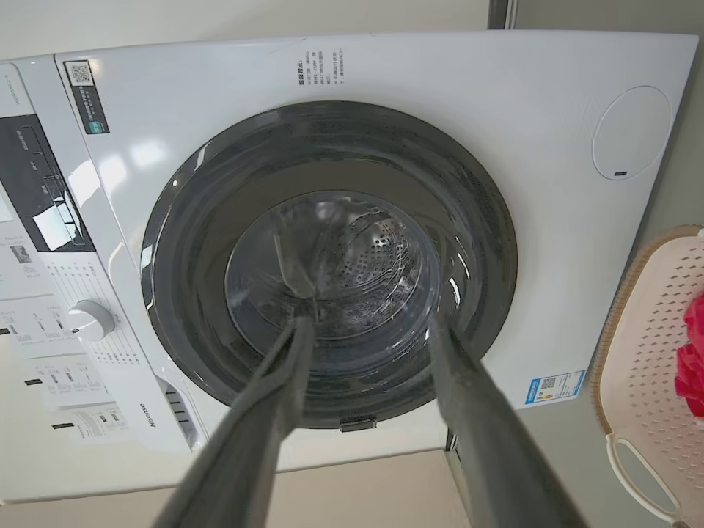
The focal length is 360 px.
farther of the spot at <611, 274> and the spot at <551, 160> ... spot at <611, 274>
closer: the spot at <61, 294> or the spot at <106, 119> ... spot at <106, 119>
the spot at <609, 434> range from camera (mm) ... 424
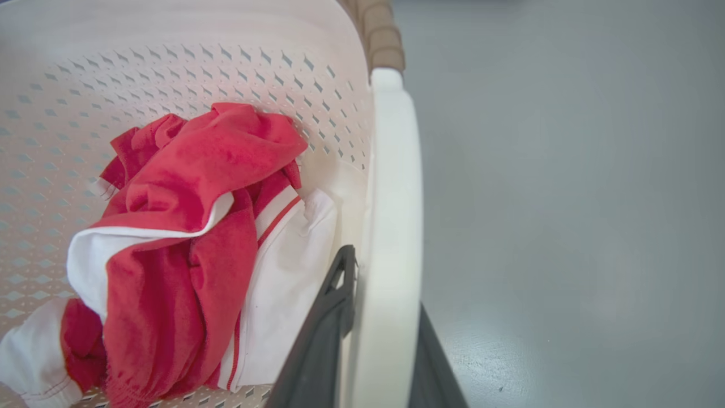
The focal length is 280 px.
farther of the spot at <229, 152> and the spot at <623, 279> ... spot at <623, 279>
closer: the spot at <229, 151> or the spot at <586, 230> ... spot at <229, 151>
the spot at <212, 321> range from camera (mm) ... 131
